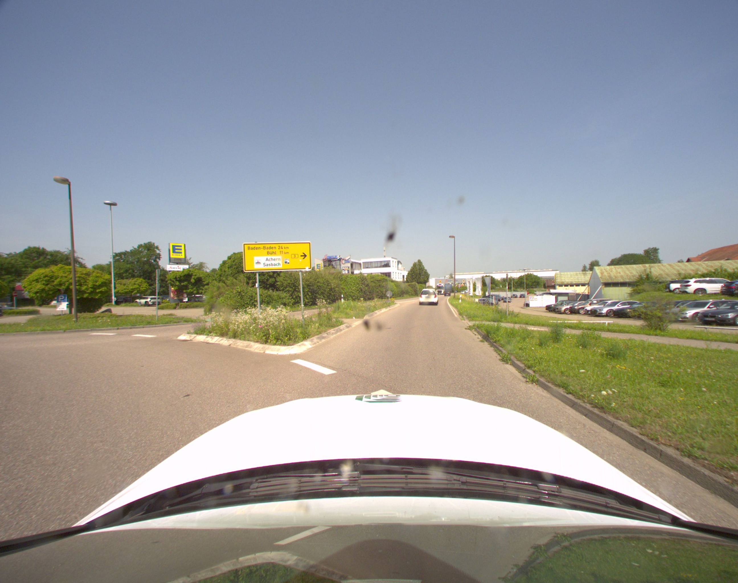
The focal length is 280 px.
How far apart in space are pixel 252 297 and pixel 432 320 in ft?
48.3

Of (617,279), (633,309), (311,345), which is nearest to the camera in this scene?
(311,345)

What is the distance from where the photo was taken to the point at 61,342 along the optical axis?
10170 millimetres

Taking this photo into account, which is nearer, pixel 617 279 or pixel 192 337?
pixel 192 337

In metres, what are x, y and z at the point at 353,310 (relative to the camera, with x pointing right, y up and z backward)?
(-1.20, -1.21, -16.27)

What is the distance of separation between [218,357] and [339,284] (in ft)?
81.5

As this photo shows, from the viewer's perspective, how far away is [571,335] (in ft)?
24.9

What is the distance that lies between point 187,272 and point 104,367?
3364 centimetres

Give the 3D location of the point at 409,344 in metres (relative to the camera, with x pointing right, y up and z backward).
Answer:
(1.00, -1.51, -7.79)

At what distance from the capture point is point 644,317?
1150 centimetres

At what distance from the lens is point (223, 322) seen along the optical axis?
10.4m

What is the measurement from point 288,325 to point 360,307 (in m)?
8.79

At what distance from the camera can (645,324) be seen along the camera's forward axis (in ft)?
36.9

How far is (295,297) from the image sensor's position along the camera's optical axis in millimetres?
24813

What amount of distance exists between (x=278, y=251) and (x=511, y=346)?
8711 millimetres

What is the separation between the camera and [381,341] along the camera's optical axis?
831cm

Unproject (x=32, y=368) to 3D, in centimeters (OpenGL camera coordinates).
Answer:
(-753, -172, -609)

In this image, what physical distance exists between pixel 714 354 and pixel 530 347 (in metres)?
4.71

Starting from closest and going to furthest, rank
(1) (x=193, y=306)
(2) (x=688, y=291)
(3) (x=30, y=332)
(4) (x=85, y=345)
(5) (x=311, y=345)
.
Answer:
(5) (x=311, y=345), (4) (x=85, y=345), (3) (x=30, y=332), (2) (x=688, y=291), (1) (x=193, y=306)

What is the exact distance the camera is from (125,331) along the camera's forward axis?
1302 centimetres

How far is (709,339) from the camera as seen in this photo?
9.45m

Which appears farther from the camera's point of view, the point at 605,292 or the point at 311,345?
the point at 605,292

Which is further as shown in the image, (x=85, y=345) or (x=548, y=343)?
(x=85, y=345)
